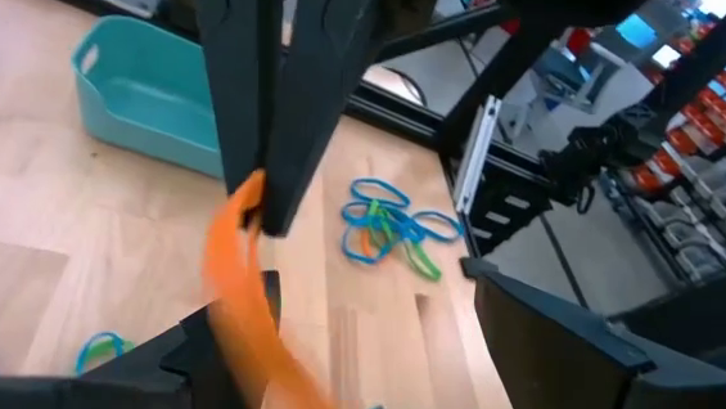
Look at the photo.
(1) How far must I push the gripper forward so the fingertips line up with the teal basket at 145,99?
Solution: 301 millimeters forward.
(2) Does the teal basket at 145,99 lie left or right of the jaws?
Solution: I'm going with left.
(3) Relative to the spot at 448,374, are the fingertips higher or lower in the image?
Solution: The fingertips are higher in the image.
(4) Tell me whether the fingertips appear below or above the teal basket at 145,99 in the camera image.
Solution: The fingertips appear below the teal basket at 145,99 in the camera image.
